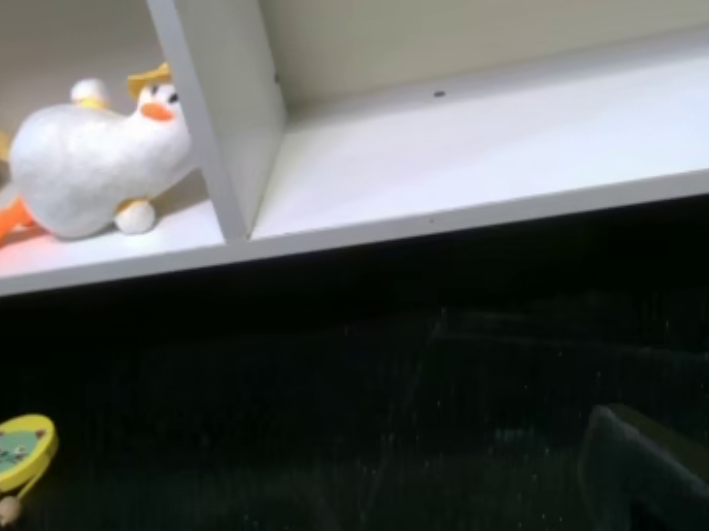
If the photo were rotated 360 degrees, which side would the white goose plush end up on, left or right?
left
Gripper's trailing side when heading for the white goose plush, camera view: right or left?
right
